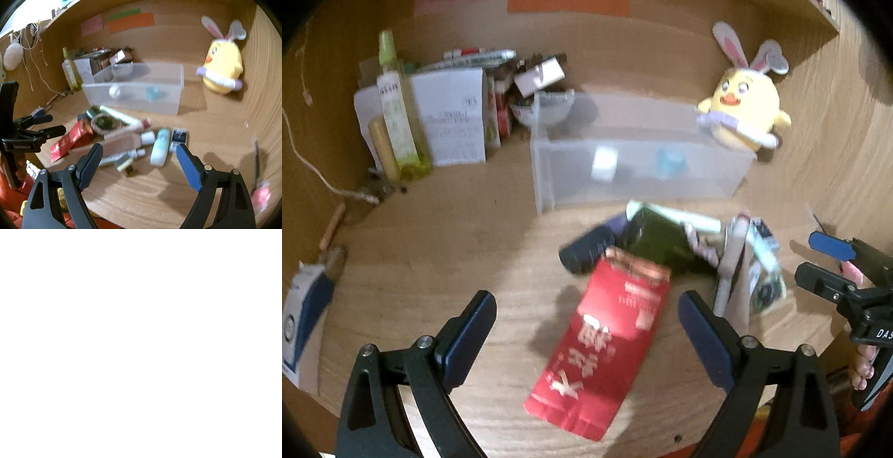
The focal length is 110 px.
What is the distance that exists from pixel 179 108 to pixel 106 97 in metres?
0.188

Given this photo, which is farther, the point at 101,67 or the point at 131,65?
the point at 101,67

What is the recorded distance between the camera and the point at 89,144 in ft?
0.680

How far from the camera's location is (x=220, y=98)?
26.5 centimetres

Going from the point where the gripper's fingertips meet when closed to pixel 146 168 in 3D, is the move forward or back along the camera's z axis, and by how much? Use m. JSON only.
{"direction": "forward", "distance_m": 0.032}

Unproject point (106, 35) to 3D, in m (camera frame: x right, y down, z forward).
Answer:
(-0.151, -0.382, 0.389)

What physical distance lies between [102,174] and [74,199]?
0.133 m

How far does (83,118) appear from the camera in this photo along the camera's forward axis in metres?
0.238

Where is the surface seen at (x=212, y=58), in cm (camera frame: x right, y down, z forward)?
(21.3, -17.1, 22.8)

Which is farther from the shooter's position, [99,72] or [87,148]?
[99,72]

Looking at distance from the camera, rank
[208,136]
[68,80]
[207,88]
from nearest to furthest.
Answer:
1. [208,136]
2. [207,88]
3. [68,80]

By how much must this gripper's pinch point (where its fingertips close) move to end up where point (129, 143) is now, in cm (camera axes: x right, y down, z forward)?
(-1.7, 0.7, 4.5)

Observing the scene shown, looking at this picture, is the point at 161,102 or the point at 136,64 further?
the point at 136,64

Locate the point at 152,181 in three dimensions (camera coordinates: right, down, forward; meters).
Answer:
(0.020, 0.096, 0.142)

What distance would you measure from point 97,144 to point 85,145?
0.133 metres

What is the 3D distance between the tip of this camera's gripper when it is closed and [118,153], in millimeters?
59

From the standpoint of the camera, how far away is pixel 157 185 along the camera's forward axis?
0.444ft

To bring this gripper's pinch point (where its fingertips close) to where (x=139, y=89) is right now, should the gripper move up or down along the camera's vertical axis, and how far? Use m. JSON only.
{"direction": "up", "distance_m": 0.095}

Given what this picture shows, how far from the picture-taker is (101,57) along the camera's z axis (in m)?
0.372

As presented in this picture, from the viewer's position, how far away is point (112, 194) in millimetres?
131

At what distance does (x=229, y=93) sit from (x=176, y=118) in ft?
0.819

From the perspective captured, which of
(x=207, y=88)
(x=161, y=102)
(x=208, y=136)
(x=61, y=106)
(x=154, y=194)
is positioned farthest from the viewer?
(x=61, y=106)

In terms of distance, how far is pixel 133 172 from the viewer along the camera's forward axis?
15.7cm

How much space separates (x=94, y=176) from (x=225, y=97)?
40.8cm

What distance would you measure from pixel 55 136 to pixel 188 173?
0.643ft

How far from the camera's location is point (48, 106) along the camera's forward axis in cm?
38.4

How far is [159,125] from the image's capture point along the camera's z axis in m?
0.225
